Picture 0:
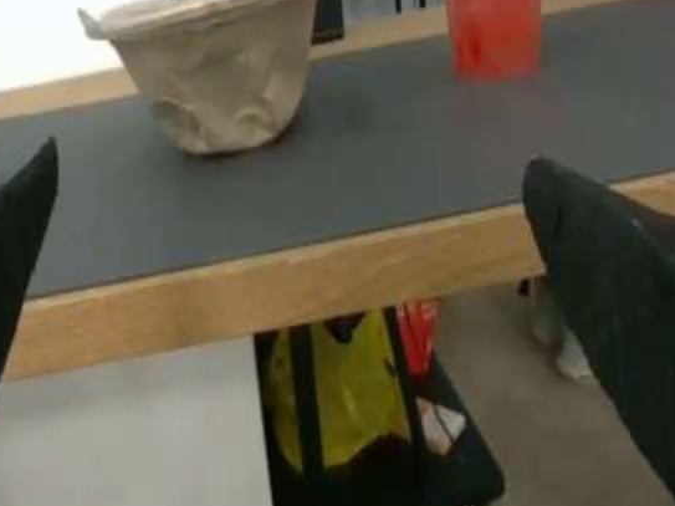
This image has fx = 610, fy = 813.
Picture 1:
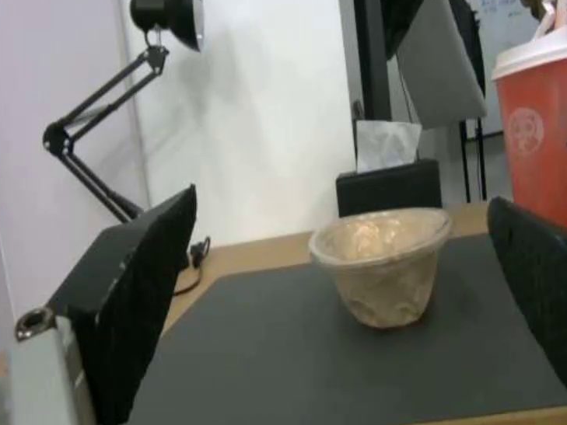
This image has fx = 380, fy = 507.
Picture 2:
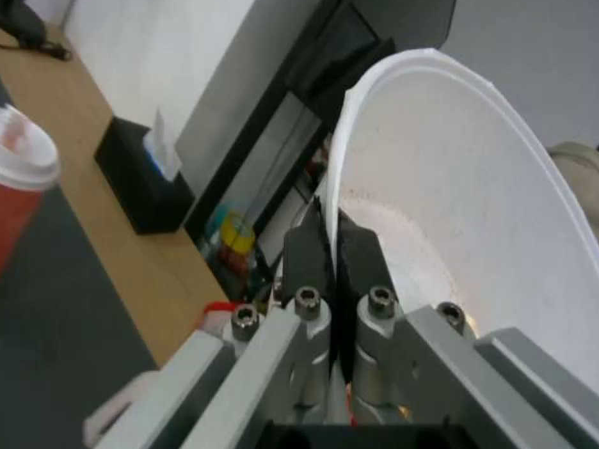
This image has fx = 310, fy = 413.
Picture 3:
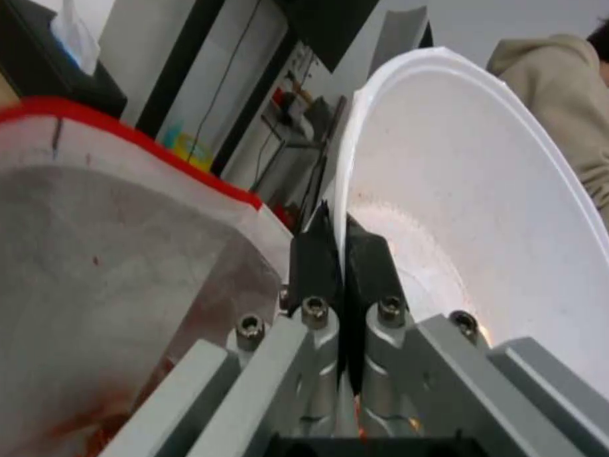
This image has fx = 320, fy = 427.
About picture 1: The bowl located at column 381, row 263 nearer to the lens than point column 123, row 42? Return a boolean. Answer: true
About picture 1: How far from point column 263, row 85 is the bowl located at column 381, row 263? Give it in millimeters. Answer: 668
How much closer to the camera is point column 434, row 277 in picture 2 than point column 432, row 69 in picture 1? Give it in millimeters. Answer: 1617
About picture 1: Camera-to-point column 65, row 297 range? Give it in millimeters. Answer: 83
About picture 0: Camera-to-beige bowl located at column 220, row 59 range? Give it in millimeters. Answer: 296
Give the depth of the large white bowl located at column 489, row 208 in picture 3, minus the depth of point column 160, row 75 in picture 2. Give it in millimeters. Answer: -639
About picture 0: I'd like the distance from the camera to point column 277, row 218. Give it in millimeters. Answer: 264
